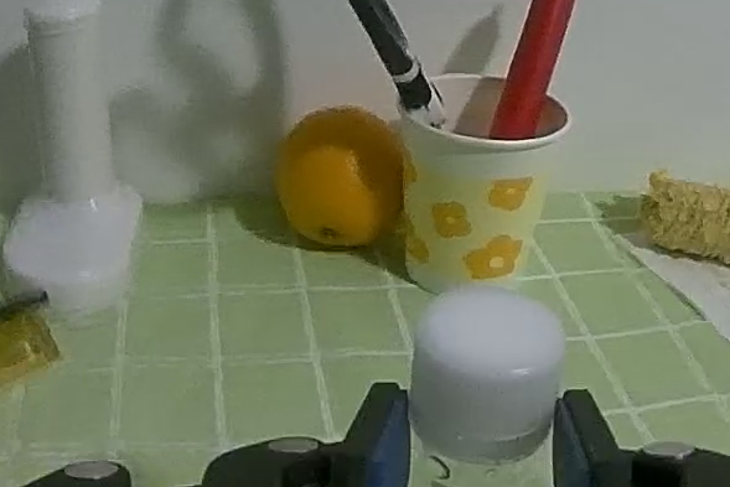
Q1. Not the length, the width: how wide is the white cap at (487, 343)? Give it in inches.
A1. 0.9 inches.

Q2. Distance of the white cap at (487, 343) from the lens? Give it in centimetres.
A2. 14.1 centimetres.

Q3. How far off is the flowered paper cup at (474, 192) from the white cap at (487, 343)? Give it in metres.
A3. 0.226 metres.

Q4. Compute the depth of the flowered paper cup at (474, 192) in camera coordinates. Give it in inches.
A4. 14.4 inches.

